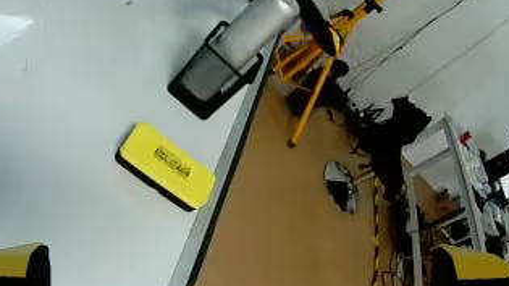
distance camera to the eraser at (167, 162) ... 35.8cm
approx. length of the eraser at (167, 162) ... 11.4cm
